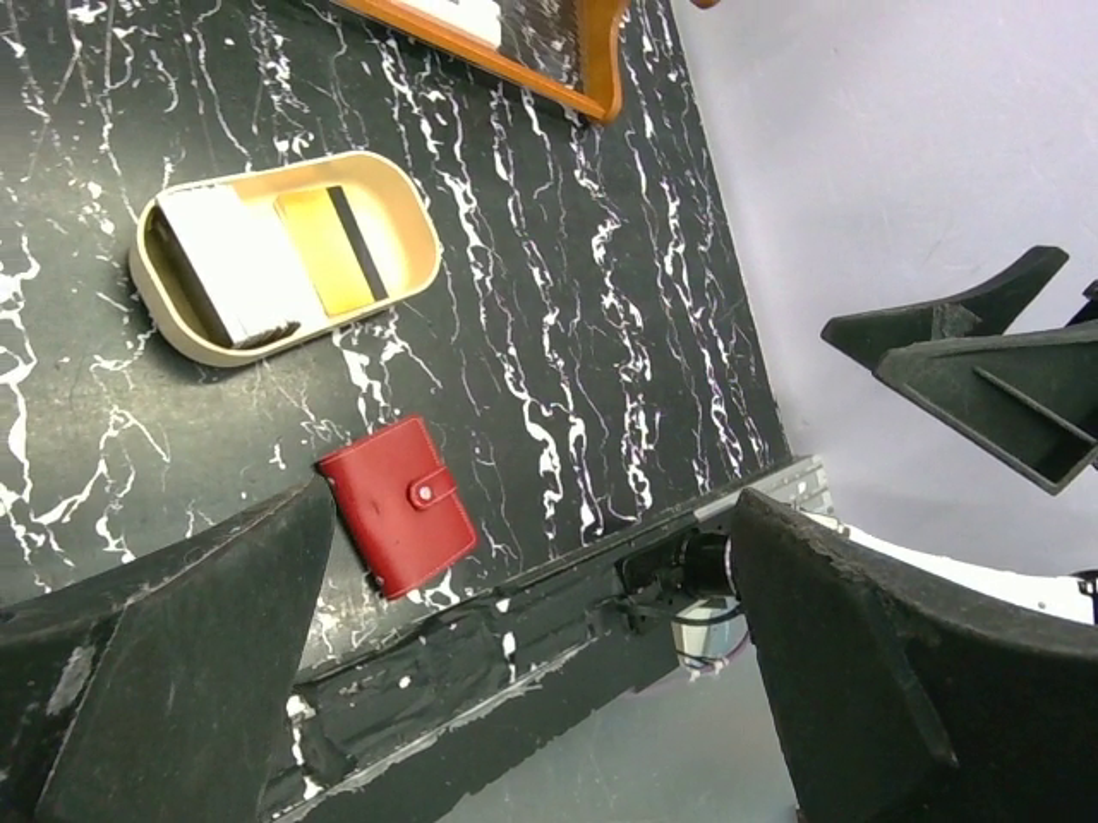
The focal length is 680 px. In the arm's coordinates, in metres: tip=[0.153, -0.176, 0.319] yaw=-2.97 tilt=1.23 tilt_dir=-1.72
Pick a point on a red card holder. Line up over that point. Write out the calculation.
Red card holder: at (405, 518)
Where the gripper would land: (180, 546)
Offset right in the image ≈ 0.131 m
Offset up in the image ≈ 0.022 m
Image right, in the arm's axes = (cos(yaw), sin(yaw)) = (cos(-2.97), sin(-2.97)) = (-0.985, -0.171)
Image up, in the arm's axes = (-sin(yaw), cos(yaw)) = (0.171, -0.985)
Move = offset right · image right + offset up · image up = 0.131 · (-0.985, -0.171) + 0.022 · (0.171, -0.985) = (-0.125, -0.044) m
New position = tip + move = (0.153, -0.176) + (-0.125, -0.044) = (0.028, -0.220) m
Distance to move = √((-0.125)² + (-0.044)²) = 0.133 m
Lined up before moving (within 0.02 m)? 0.133 ≥ 0.02, so no
